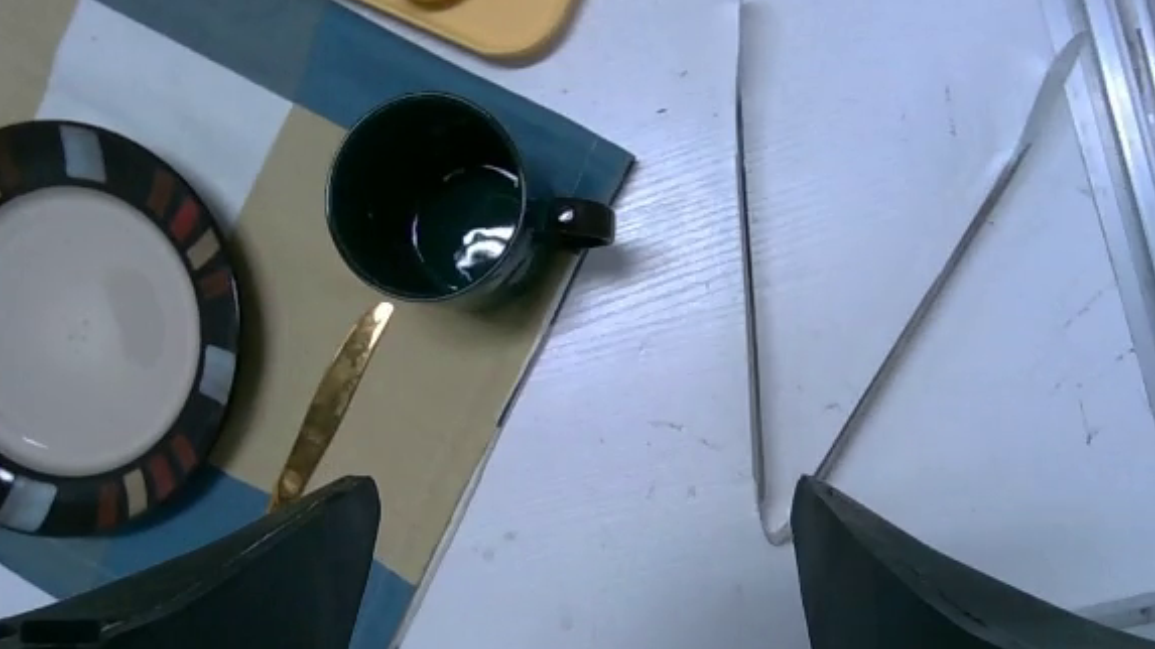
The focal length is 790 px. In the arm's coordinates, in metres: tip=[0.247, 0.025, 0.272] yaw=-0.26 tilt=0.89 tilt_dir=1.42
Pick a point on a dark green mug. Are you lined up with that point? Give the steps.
Dark green mug: pixel (438, 218)
Going straight down, the gripper lands at: (670, 441)
Gap right in the image ~ -0.120 m
Gap up in the image ~ 0.114 m
Image right, in the arm's axes = (cos(yaw), sin(yaw)) = (cos(-0.26), sin(-0.26)) = (0.966, -0.257)
Image up, in the arm's axes = (-sin(yaw), cos(yaw)) = (0.257, 0.966)
Move = gap right * image right + gap up * image up = -0.120 * (0.966, -0.257) + 0.114 * (0.257, 0.966) = (-0.087, 0.141) m
Target = tip + move = (0.247, 0.025) + (-0.087, 0.141) = (0.160, 0.166) m
Length of the move = sqrt((-0.087)**2 + 0.141**2) = 0.166 m
Lined up (within 0.02 m)? 0.166 >= 0.02, so no
